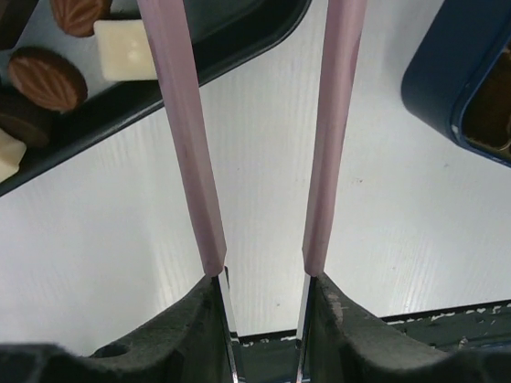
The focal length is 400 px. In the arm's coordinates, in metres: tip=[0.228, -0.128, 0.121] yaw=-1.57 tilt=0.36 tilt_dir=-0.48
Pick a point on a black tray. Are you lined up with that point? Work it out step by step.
Black tray: pixel (239, 27)
Going straight down, the gripper lands at: (235, 153)
Error right in the picture ≈ 0.005 m
Error up in the picture ≈ 0.071 m
Picture right, in the arm's axes = (cos(yaw), sin(yaw)) = (cos(-1.57), sin(-1.57)) = (0.001, -1.000)
Picture up, in the arm's axes = (-sin(yaw), cos(yaw)) = (1.000, 0.001)
Move = error right × picture right + error up × picture up = 0.005 × (0.001, -1.000) + 0.071 × (1.000, 0.001) = (0.071, -0.005) m
New position = tip + move = (0.228, -0.128) + (0.071, -0.005) = (0.299, -0.133) m
Length of the move = √(0.071² + (-0.005)²) = 0.071 m
Lined up (within 0.02 m)? 0.071 ≥ 0.02, so no
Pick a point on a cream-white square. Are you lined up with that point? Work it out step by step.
Cream-white square: pixel (121, 36)
Going straight down, the gripper lands at: (235, 153)
Error right in the picture ≈ -0.052 m
Error up in the picture ≈ 0.071 m
Picture right, in the arm's axes = (cos(yaw), sin(yaw)) = (cos(-1.57), sin(-1.57)) = (0.001, -1.000)
Picture up, in the arm's axes = (-sin(yaw), cos(yaw)) = (1.000, 0.001)
Move = error right × picture right + error up × picture up = -0.052 × (0.001, -1.000) + 0.071 × (1.000, 0.001) = (0.071, 0.052) m
New position = tip + move = (0.228, -0.128) + (0.071, 0.052) = (0.299, -0.076) m
Length of the move = √(0.071² + 0.052²) = 0.088 m
Lined up (within 0.02 m)? 0.088 ≥ 0.02, so no
